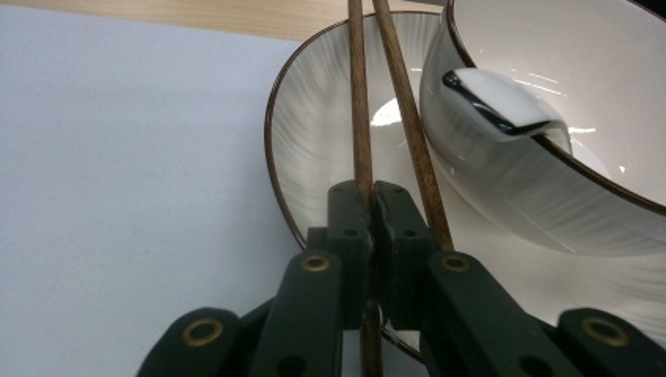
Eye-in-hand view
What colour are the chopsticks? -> Brown
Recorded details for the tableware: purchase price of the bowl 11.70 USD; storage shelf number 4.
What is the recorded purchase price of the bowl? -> 11.70 USD
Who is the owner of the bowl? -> The photo cannot show who owns it.
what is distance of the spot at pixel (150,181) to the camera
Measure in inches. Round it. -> 5
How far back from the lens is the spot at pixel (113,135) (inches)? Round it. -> 6
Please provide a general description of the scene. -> A dark robotic gripper is positioned around a pair of wooden chopsticks that lie across a pale dish with a brown rim. A matching bowl with a white utensil resting over its edge sits on the right, and a plain pale surface covers much of the left side.
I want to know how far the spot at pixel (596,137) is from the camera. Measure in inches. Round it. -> 6
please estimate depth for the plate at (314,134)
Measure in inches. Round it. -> 6
